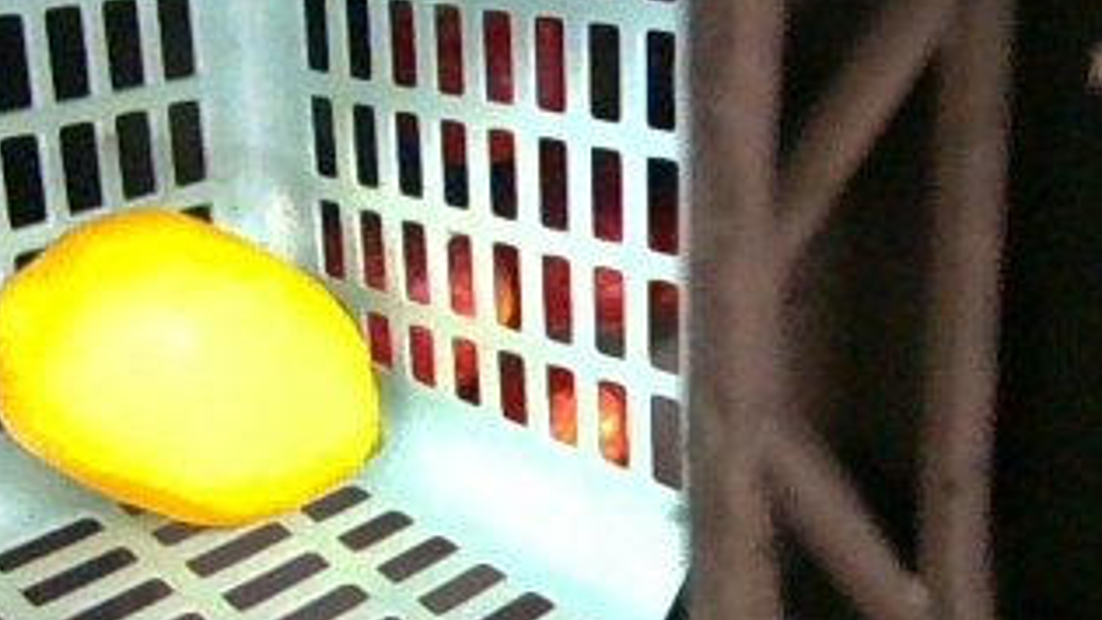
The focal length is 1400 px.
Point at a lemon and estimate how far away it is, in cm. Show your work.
Position in the image: (183, 366)
Edge pixels: (8, 278), (361, 464)
Size in pixels = √((361 - 8)² + (464 - 278)²) = 399 px
True size ≈ 8.4 cm
Depth = focal length × true size / size in pixels = 1400 × 8.4 / 399 = 29.5 cm
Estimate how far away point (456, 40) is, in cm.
29.8
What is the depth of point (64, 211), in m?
0.307
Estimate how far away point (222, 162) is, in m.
0.332
